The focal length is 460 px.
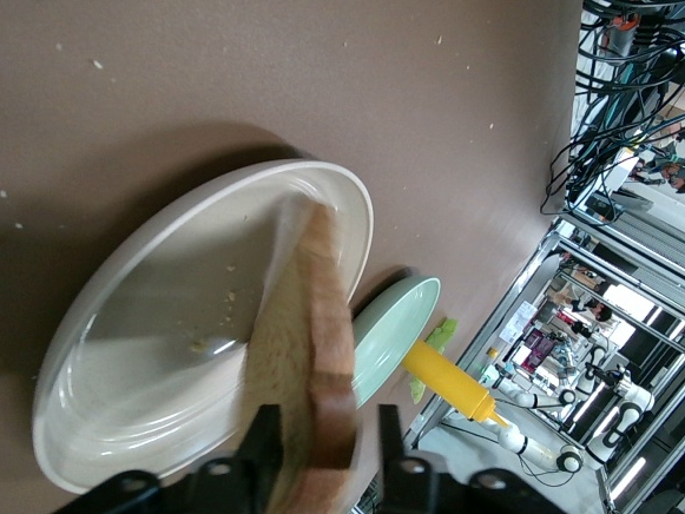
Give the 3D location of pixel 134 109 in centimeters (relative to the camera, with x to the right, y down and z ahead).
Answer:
(-7.0, -5.0, 15.5)

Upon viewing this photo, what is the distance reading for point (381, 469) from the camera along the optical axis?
12.5 cm

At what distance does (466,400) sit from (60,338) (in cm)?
55.6

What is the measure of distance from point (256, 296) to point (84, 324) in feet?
0.368

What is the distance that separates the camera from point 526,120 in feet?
1.704

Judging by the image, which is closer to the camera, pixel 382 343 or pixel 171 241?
pixel 171 241

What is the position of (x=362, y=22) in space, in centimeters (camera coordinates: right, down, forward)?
(1.0, -11.1, 21.5)

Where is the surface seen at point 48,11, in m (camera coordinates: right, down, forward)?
(-0.077, -0.065, 0.122)

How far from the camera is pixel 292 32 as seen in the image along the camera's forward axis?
187 millimetres

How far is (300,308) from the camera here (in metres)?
0.193

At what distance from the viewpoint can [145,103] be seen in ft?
0.514

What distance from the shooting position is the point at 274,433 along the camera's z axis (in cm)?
14.9

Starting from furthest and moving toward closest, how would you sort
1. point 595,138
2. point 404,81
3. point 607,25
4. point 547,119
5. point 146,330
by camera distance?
point 595,138, point 547,119, point 607,25, point 404,81, point 146,330

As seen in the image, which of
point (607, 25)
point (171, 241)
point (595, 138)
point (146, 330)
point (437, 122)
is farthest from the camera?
point (595, 138)

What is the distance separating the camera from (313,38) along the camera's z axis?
19.8 centimetres

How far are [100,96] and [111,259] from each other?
0.055 m

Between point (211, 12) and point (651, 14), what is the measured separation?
65.4 cm

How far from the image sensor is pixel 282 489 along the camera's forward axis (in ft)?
0.487

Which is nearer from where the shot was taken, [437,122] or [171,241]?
[171,241]

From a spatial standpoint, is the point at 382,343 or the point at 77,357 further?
the point at 382,343

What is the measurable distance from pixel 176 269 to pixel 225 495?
11.7cm

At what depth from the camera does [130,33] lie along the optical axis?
0.460ft

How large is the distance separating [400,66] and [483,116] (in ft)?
0.574
